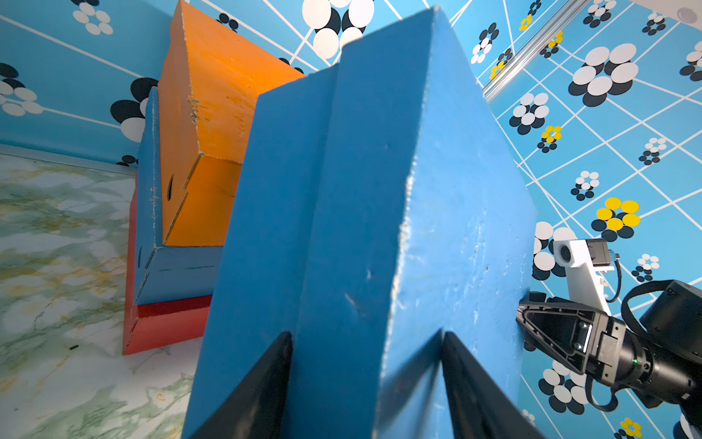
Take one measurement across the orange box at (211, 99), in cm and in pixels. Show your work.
Real size: about 23.0 cm
Opposite edges: (162, 205), (241, 37)
Size in the image = sqrt((241 - 162)^2 + (205 - 37)^2) = 186 px
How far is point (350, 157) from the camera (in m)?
0.087
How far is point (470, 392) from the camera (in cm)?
7.2
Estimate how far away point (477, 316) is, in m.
0.144
